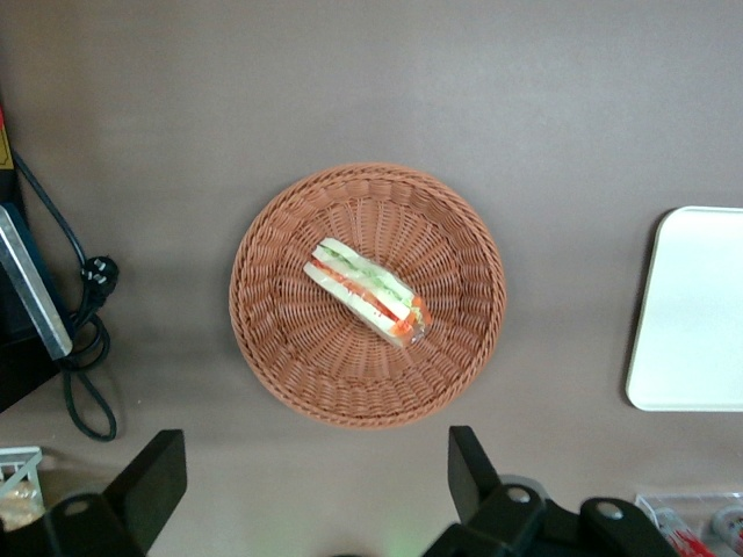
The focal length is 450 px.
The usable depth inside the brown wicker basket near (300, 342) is 4.2cm.
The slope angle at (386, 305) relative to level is 37 degrees.
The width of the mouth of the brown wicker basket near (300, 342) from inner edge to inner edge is 27.4cm.
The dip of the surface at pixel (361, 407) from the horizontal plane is 55 degrees.
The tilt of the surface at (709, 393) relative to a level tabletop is 1 degree.
